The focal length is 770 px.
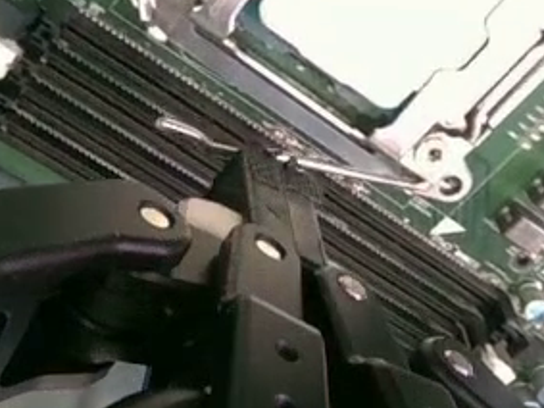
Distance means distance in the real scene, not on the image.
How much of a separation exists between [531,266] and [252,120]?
0.08 m

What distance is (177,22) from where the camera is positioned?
0.539 feet

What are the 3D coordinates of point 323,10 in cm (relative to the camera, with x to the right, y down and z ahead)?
(1.0, -3.9, 15.9)

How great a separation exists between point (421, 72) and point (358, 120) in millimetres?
18

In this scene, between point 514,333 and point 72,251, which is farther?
point 514,333

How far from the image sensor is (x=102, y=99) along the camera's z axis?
17.3cm

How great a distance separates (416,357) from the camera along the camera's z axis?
12.0 centimetres

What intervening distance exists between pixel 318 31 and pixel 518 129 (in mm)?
56

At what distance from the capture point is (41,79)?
0.17 metres

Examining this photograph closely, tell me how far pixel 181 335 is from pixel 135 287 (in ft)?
0.04

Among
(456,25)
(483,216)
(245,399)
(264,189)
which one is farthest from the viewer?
(483,216)

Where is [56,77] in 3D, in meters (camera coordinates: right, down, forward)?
(-0.048, -0.028, 0.169)

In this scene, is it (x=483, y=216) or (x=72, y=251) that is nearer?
(x=72, y=251)

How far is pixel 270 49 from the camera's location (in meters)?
0.17

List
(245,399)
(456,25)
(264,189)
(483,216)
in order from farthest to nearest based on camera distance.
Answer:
(483,216)
(456,25)
(264,189)
(245,399)

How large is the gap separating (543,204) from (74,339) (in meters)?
0.12

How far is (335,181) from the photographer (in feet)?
0.62

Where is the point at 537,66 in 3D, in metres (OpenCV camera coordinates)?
(0.057, -0.029, 0.170)

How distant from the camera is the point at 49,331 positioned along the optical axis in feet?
0.34

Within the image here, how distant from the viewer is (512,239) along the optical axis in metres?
0.20

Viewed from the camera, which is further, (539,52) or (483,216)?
(483,216)

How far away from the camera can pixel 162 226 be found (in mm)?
110

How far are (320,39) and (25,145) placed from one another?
0.239 feet
